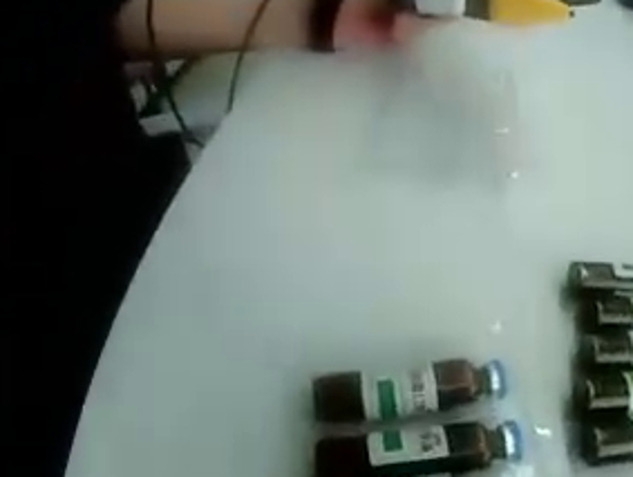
From the camera, how far is the spot at pixel column 497, row 48?
A) 0.666 m
B) 0.387 m
Answer: B
Could you estimate how far the spot at pixel column 177, row 211 is from the camera?
A) 0.996 m
B) 0.279 m
C) 1.883 m
D) 0.527 m
Answer: B
Please give distance of the spot at pixel column 193, row 397 from the spot at pixel column 376, row 151.
A) 0.105 m
B) 0.291 m
C) 0.175 m
Answer: C
Can you measure the spot at pixel column 177, row 211 to the spot at pixel column 294, row 7?
A) 0.342 m
B) 0.218 m
C) 0.138 m
Answer: B
